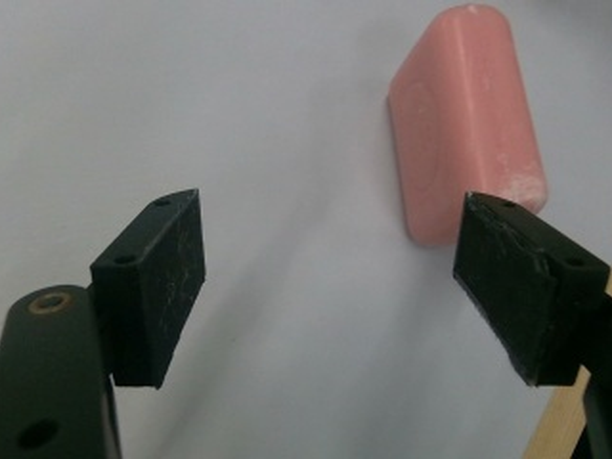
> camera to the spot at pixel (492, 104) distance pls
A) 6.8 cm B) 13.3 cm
B)
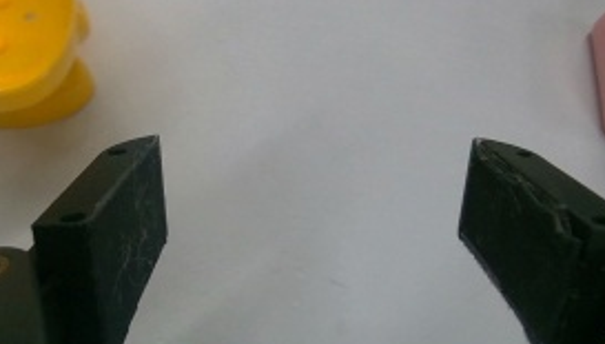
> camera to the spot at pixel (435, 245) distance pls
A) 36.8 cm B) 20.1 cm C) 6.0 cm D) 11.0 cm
B)
